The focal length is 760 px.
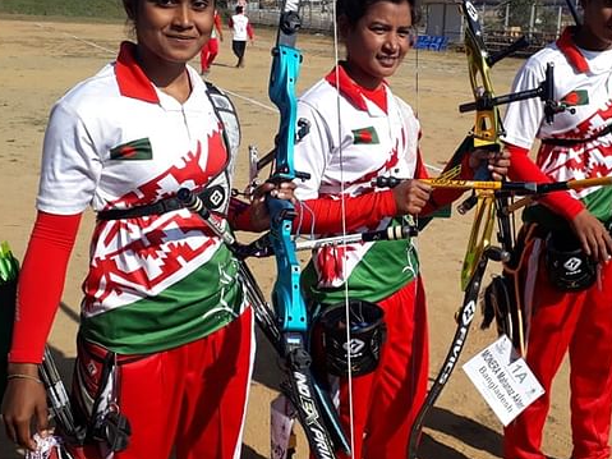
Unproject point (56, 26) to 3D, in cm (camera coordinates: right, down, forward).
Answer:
(-1220, -1002, 3825)

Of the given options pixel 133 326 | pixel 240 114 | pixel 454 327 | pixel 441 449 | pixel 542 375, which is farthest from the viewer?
pixel 240 114

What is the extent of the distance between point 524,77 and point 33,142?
9.15 metres

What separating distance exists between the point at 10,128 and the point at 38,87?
4.90 m

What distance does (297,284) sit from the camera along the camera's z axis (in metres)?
2.19

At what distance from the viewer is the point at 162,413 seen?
2089mm

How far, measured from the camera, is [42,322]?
74.0 inches

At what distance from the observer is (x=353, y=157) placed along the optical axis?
2.36 m

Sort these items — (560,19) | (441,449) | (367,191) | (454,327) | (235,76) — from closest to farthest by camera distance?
(367,191) → (441,449) → (454,327) → (235,76) → (560,19)

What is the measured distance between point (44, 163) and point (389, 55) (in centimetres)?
110

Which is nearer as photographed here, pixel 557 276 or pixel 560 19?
pixel 557 276

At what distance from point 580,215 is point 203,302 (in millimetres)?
1377

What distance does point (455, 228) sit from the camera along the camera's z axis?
723 centimetres

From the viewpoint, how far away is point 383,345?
244 cm

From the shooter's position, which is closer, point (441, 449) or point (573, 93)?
point (573, 93)

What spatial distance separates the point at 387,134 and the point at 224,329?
31.5 inches

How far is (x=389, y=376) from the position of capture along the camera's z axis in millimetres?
2558

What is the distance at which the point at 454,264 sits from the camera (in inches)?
245

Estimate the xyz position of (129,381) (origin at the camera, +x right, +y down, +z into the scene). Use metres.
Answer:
(-0.45, 0.39, 2.02)

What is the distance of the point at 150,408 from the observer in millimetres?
2052

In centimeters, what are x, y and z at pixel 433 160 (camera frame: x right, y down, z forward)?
(164, -89, 965)

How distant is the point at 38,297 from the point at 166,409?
0.47 metres

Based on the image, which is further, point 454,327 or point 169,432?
point 454,327
